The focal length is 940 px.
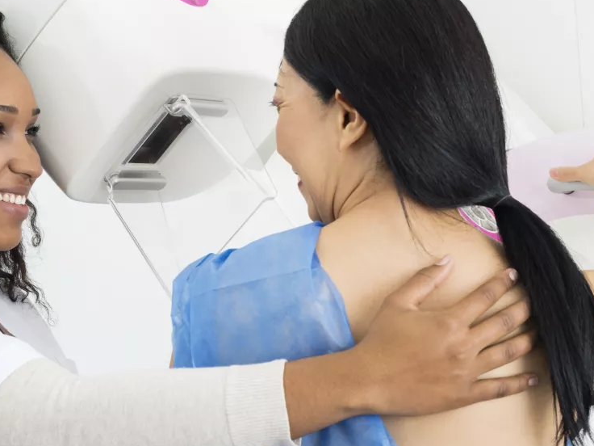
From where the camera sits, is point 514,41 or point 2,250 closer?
point 2,250

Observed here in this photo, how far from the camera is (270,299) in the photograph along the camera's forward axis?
92 centimetres

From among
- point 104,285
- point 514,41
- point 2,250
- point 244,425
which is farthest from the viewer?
point 104,285

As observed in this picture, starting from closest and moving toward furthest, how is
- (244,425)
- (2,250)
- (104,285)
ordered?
(244,425) < (2,250) < (104,285)

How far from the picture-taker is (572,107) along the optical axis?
1.97 metres

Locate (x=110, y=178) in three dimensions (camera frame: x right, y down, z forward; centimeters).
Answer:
(-28, -7, 141)

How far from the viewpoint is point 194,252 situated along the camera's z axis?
1459 mm

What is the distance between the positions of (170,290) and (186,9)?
424mm

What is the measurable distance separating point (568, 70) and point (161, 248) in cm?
98

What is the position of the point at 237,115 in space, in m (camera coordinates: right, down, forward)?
(-0.09, -0.17, 1.49)

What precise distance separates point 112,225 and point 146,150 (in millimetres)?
1283

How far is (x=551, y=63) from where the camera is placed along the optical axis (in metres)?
1.98

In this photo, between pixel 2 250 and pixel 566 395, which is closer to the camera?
pixel 566 395

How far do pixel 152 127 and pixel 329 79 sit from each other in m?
0.48

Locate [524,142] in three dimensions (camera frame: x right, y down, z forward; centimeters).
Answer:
(41, -14, 174)

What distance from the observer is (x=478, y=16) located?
205cm

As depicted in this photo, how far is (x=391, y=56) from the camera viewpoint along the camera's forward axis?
3.14 ft

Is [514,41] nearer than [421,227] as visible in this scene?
No

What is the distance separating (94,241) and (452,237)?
188cm

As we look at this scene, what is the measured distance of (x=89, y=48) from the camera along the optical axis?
1.32 meters

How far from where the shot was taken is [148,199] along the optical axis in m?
1.48

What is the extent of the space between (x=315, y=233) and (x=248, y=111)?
0.59 m

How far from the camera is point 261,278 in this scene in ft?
3.04
